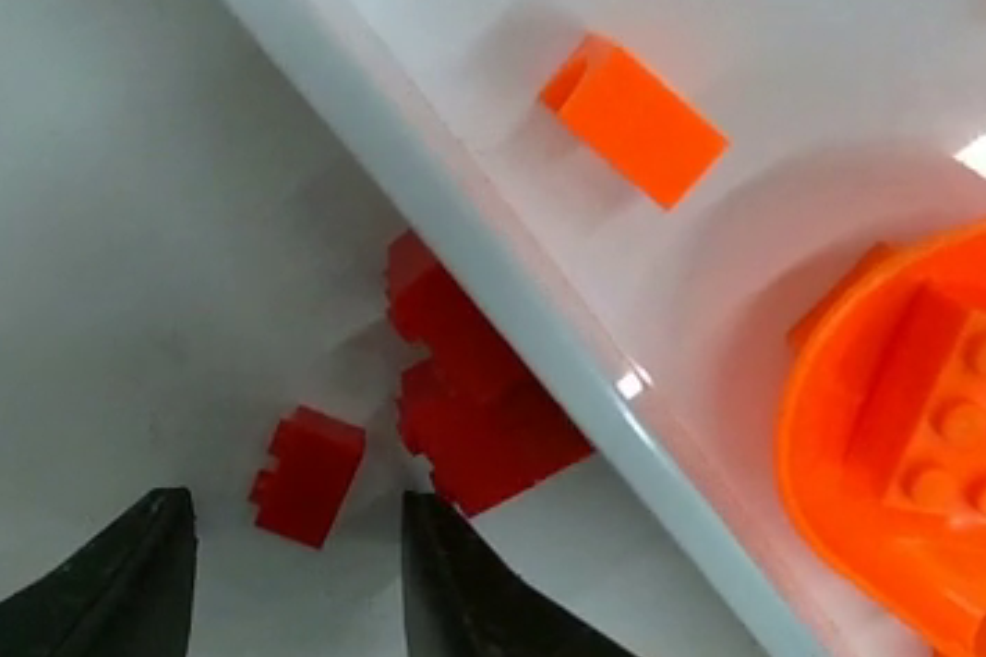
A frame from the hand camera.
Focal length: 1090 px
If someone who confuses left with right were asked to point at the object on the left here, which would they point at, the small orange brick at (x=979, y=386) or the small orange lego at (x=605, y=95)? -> The small orange brick.
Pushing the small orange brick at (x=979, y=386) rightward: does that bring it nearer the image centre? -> No.
